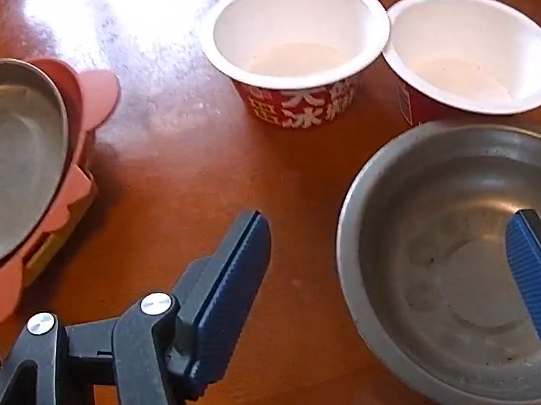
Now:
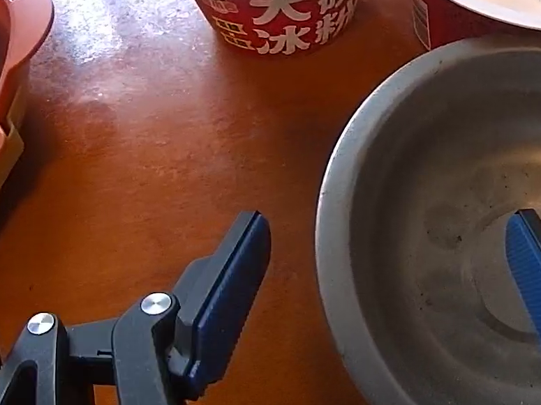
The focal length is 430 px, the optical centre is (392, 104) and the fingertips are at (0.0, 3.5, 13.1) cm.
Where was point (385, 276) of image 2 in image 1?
[381, 282]
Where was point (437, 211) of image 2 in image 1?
[416, 241]
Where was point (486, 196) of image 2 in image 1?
[452, 231]
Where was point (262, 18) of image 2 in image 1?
[289, 103]
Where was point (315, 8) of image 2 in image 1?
[327, 96]
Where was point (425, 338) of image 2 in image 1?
[412, 329]
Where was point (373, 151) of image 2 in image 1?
[373, 197]
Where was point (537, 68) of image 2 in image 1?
[490, 139]
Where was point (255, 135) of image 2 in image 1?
[283, 189]
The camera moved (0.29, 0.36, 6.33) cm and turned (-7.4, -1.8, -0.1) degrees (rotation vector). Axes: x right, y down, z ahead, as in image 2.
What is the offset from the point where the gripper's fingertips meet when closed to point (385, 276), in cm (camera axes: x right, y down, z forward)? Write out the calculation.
In image 1: (381, 282)
Lens distortion: too large to triangulate
Depth by eye ≈ 11.5 cm
Right of the camera ≈ -0.2 cm
Down from the camera ≈ 4.9 cm
From the fingertips = (right, down, depth) − fingertips = (-0.2, 4.9, 11.5) − (0.0, 3.5, 13.1) = (-0.2, 1.4, -1.6) cm
Is that point where the fingertips would close? yes
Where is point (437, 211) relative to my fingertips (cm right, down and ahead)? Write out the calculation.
In image 1: (416, 241)
Lens distortion: too large to triangulate
Depth by eye ≈ 14.0 cm
Right of the camera = (x − centre x) × depth / focal length = (437 − 392) × 14.0 / 430 = 1.5 cm
Down from the camera = (y − centre y) × depth / focal length = (211 − 104) × 14.0 / 430 = 3.5 cm
From the fingertips = (right, down, depth) − fingertips = (1.5, 3.5, 14.0) − (0.0, 3.5, 13.1) = (1.5, 0.0, 0.9) cm
Is that point where the fingertips would close? maybe
